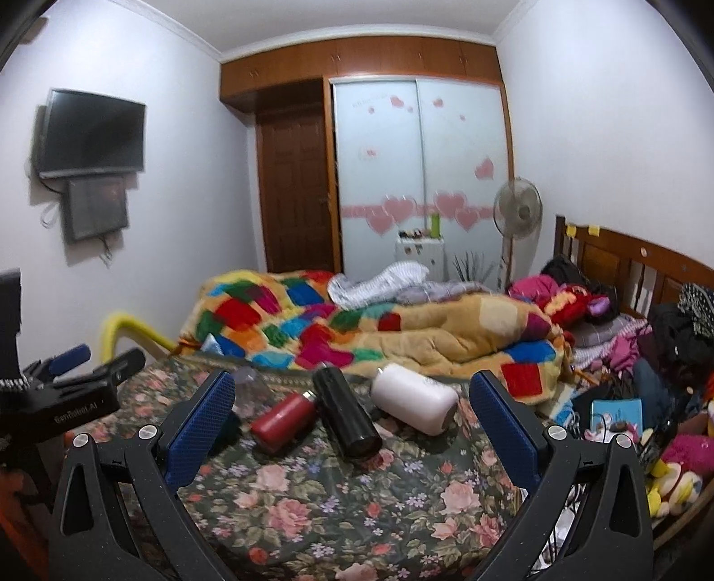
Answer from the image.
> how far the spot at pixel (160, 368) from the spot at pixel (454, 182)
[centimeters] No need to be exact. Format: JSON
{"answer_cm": 228}
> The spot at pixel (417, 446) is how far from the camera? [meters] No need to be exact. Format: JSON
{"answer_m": 0.39}
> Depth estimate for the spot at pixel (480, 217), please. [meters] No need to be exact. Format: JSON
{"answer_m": 2.14}
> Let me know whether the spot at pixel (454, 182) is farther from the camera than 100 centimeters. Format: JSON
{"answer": true}
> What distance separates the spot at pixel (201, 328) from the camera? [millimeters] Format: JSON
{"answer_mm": 880}
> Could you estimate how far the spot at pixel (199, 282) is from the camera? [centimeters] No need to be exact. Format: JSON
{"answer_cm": 193}
